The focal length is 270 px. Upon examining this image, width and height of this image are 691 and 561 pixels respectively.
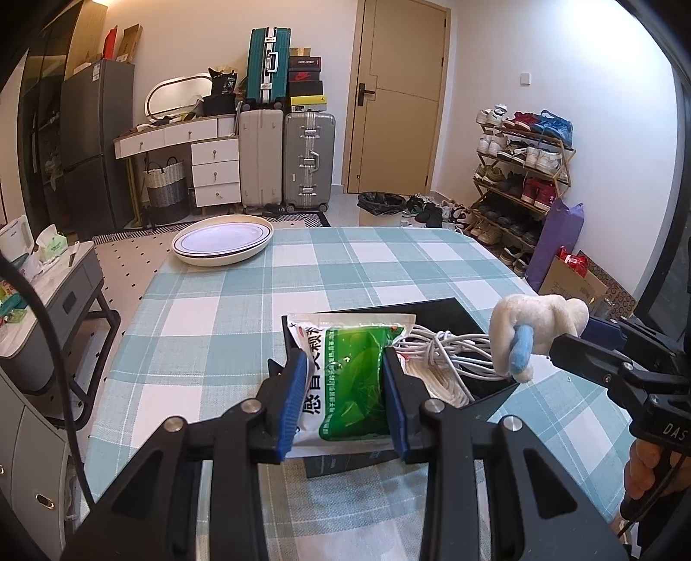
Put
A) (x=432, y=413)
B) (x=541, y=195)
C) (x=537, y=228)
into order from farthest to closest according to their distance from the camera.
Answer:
(x=537, y=228)
(x=541, y=195)
(x=432, y=413)

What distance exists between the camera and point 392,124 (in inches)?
80.83

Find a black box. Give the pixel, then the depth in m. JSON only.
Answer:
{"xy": [435, 309], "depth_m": 0.259}

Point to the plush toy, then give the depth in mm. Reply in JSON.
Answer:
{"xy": [530, 329], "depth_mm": 103}

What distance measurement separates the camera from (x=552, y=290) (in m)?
1.027

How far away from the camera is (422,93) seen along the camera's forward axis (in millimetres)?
1894

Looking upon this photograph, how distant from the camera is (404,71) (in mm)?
1736

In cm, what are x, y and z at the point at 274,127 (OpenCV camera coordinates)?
(-45.2, -104.5, 147.5)

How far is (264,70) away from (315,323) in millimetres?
1865

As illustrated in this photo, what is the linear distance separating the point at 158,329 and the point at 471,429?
13.65 inches

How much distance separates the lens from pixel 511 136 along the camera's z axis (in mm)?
1253

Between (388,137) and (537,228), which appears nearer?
(537,228)

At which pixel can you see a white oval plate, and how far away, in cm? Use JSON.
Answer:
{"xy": [222, 240], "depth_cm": 46.0}

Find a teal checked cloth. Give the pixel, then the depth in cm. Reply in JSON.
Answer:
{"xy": [267, 298], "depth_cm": 35.2}

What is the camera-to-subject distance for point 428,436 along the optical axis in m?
0.068

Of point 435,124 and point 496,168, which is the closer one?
point 496,168

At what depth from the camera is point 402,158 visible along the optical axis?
7.458 feet

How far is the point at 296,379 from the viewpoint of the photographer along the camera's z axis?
9.6cm

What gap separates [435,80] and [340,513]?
9.269 ft

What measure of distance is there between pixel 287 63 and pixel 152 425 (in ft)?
6.699

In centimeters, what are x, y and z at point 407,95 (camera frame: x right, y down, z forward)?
(57.0, -173.2, 188.7)
